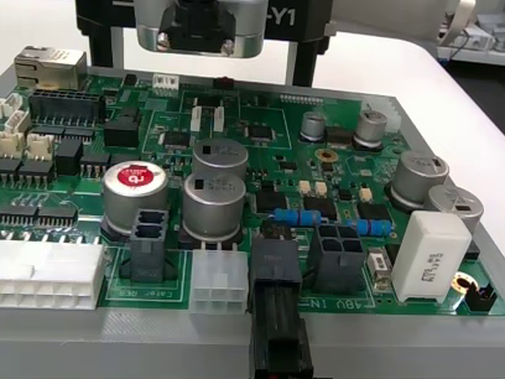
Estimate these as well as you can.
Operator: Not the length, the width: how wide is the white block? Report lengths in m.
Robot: 0.016m
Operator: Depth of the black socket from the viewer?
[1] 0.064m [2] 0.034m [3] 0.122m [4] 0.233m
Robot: [3] 0.122m
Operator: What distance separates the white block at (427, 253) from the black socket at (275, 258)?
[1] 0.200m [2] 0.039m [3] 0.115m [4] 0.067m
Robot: [2] 0.039m
